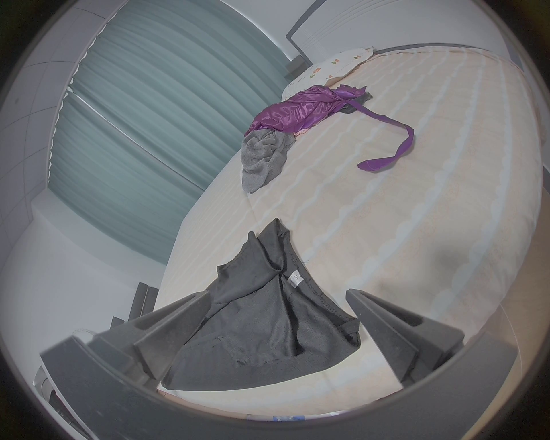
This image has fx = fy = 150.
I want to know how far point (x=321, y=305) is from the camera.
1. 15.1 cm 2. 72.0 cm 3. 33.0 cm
1
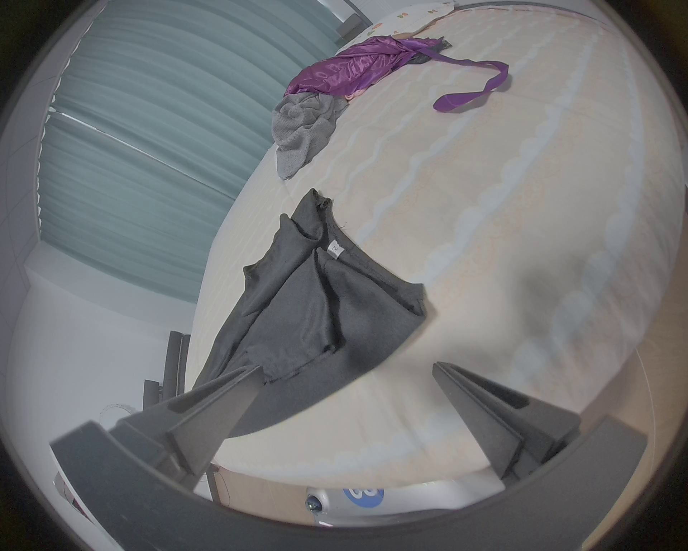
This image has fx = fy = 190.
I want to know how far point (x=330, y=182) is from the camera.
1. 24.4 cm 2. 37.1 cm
1
